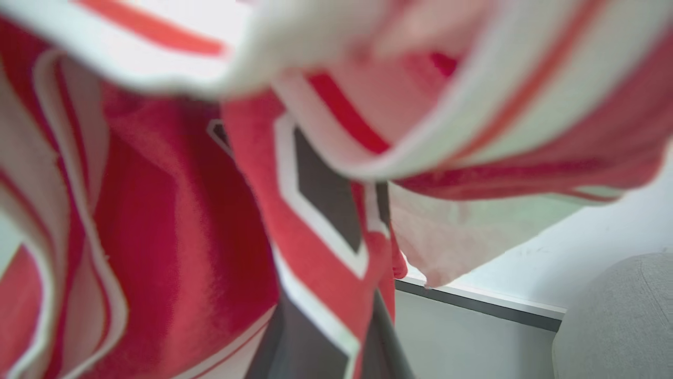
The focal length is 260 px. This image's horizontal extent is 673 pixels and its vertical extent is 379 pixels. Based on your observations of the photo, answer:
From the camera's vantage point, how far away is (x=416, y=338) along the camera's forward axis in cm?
58.7

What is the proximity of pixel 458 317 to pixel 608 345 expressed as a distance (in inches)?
13.57

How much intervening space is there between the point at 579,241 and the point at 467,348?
0.306 meters

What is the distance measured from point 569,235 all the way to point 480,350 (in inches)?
11.56

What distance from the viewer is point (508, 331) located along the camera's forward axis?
21.95 inches

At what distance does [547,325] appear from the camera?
21.15 inches

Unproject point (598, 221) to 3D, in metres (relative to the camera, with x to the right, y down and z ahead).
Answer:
(0.445, 0.019, 0.411)

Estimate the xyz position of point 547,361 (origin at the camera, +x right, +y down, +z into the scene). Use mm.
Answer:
(417, 298, 480)

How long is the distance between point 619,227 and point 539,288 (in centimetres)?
18.7

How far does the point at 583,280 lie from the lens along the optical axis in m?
0.470

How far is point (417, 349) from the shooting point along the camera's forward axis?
22.23 inches

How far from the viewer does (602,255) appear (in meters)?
0.433

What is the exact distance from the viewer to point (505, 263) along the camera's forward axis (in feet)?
1.739

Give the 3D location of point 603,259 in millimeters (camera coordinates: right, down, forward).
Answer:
(483, 88, 435)

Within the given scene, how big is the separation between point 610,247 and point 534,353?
0.842 ft

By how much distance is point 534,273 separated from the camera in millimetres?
514

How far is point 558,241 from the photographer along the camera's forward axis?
1.507 ft
